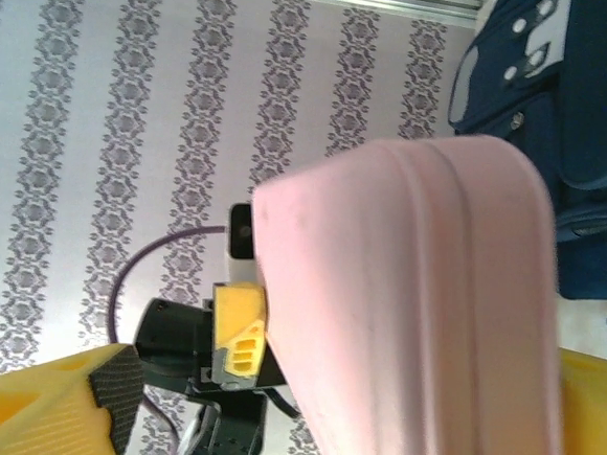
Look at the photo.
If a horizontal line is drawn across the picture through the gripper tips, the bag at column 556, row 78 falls above it.
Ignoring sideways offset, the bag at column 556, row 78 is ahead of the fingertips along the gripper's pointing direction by 28.1 centimetres.
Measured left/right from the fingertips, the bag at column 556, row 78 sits 19.4 centimetres to the right.
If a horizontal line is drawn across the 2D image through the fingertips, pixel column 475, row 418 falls below it.
